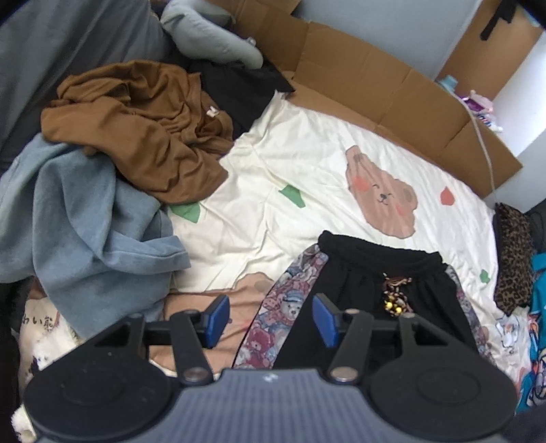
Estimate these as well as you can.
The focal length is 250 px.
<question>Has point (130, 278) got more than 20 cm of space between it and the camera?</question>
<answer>Yes</answer>
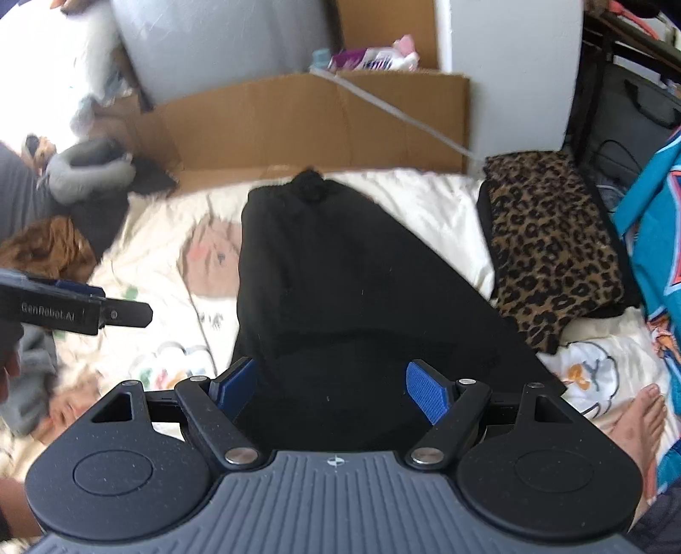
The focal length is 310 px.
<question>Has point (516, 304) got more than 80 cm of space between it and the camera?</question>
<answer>No</answer>
